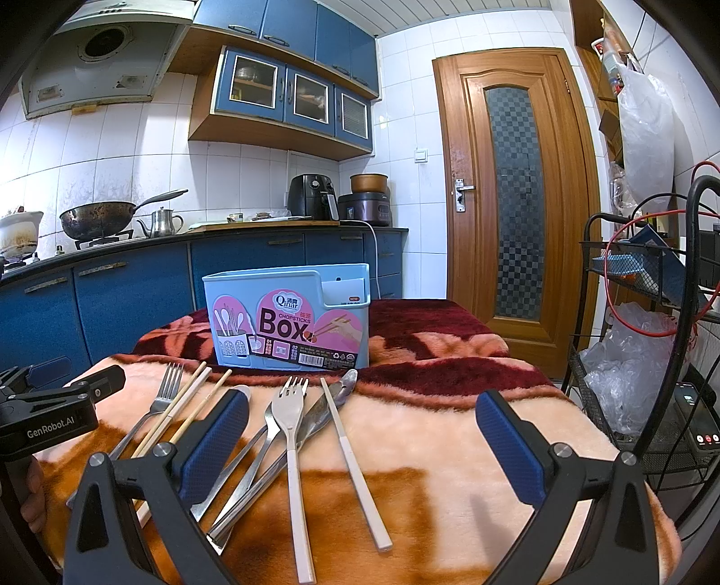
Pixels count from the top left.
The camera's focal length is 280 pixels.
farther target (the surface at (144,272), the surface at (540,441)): the surface at (144,272)
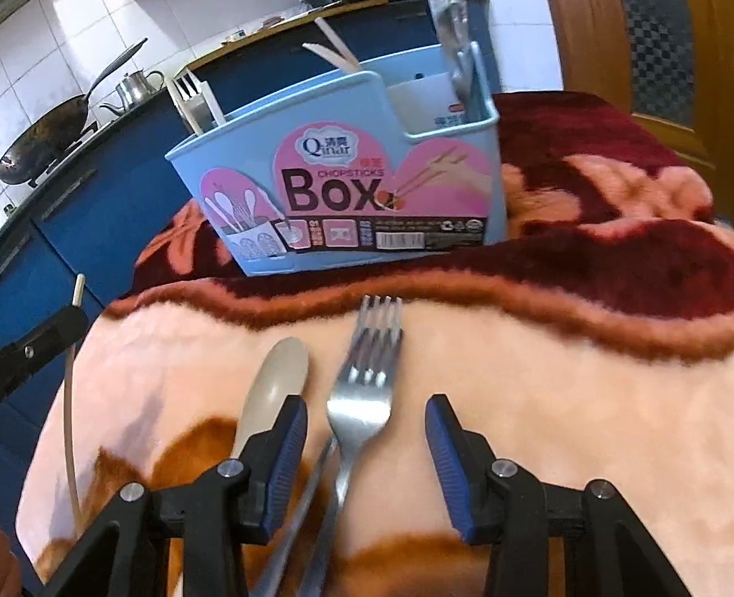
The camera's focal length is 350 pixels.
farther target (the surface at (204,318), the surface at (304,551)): the surface at (204,318)
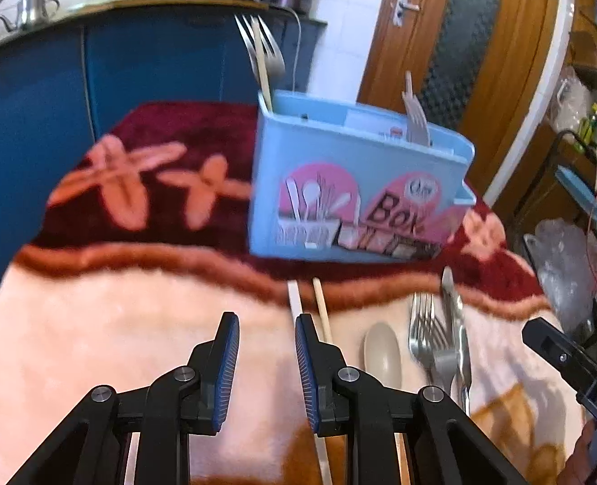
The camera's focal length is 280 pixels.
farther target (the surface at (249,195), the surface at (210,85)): the surface at (210,85)
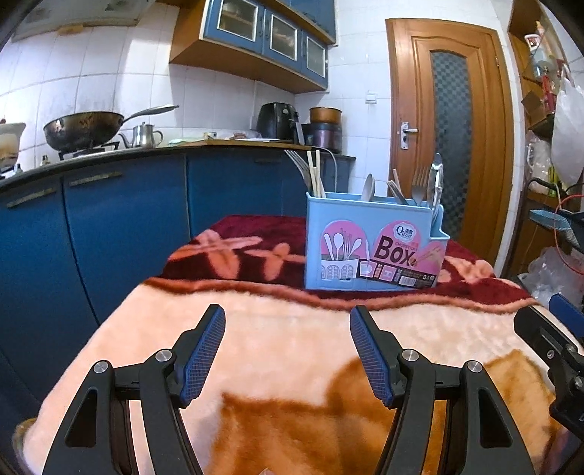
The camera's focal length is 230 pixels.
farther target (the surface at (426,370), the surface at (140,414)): the surface at (140,414)
